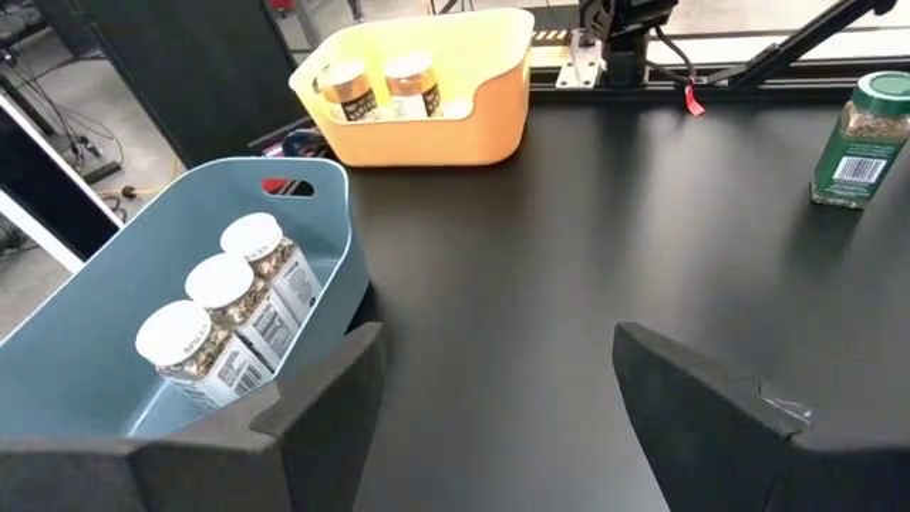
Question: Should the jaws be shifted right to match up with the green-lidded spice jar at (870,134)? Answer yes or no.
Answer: yes

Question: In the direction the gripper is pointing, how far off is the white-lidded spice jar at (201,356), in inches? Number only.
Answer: 7.0

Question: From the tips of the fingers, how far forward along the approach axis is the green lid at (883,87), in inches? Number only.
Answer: 11.1

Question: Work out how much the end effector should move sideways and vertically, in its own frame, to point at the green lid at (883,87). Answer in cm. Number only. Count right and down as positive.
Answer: 31.8, -6.1

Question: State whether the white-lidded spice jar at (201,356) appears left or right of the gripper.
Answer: left

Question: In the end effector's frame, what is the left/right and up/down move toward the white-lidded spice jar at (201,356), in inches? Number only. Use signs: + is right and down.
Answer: -7.4, 4.5

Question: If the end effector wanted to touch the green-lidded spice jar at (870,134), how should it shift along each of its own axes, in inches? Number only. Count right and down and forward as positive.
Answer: 12.6, -1.0, 11.1

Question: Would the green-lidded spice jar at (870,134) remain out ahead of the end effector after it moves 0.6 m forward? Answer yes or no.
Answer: no

